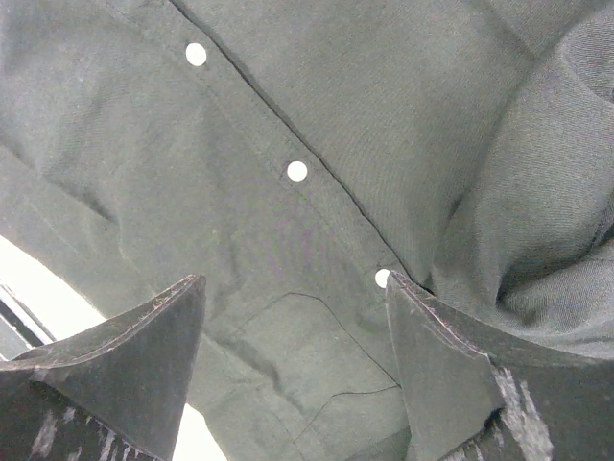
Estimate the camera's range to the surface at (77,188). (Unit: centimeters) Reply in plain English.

The surface at (77,188) is at a depth of 26.5 cm.

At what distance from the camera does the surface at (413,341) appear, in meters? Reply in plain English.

The depth of the surface at (413,341) is 0.111 m.

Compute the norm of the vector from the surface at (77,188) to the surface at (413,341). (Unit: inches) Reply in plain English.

The actual distance between the surface at (77,188) and the surface at (413,341) is close to 10.1 in.

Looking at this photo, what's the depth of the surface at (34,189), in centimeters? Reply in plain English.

Relative to the camera, the surface at (34,189) sits at a depth of 27.4 cm.

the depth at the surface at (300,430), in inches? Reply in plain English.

The range from the camera to the surface at (300,430) is 12.0 in.

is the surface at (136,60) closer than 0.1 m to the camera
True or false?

false

